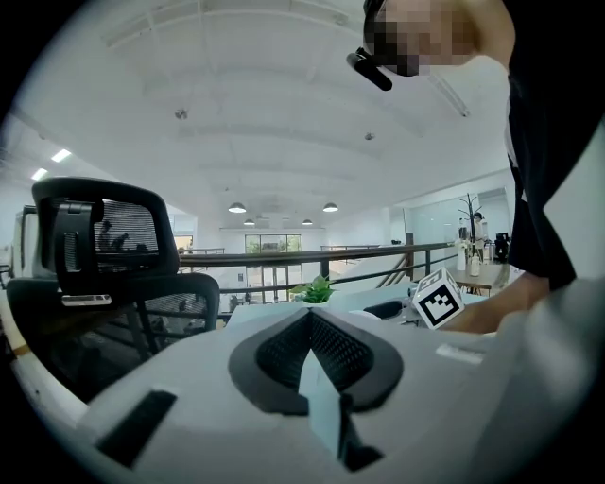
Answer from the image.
The point at (385, 164) is at a depth of 12.5 feet.
In camera coordinates, the point at (421, 222) has a depth of 14.7 feet.
Along the camera's viewing axis, the point at (180, 217) is 14.0 feet out.
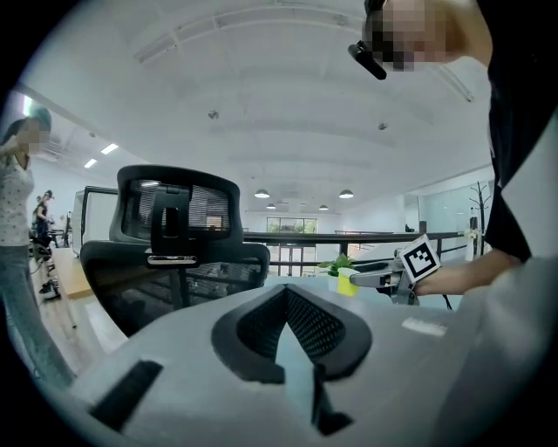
The point at (192, 139) is at a depth of 8.5 feet.
In camera coordinates, the point at (363, 134) has a depth of 9.6 feet.
Along the camera's viewing axis, the point at (335, 113) is 8.0 feet out.
